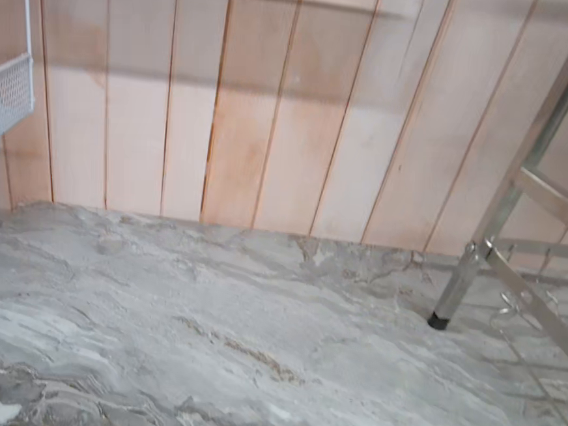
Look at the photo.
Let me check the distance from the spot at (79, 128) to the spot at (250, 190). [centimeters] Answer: around 20.9 cm
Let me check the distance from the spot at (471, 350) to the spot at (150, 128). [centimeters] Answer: around 37.7 cm
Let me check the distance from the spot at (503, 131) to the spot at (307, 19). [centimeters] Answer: around 23.7 cm
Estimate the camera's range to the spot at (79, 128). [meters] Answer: around 0.474 m
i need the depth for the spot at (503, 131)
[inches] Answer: around 21.9 in
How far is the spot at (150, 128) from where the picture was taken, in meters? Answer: around 0.489 m
